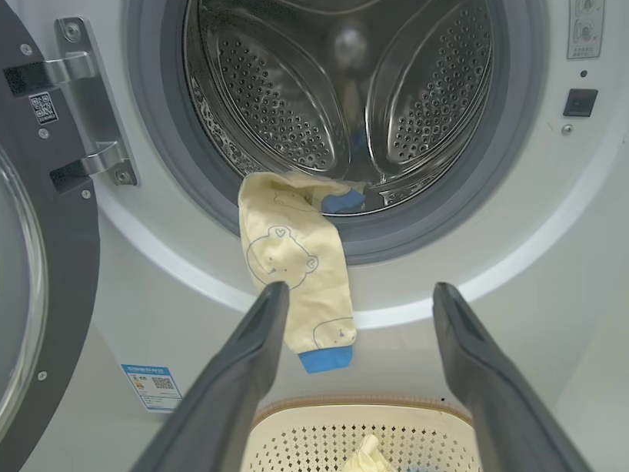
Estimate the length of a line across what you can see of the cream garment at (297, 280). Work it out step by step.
Physical size ≈ 21.2 cm
Edge pixels: (293, 172), (301, 361)
Size in the image = sqrt((301 - 293)^2 + (361 - 172)^2) = 189 px
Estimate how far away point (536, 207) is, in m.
0.349
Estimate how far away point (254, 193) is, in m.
0.381
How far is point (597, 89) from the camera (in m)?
0.290
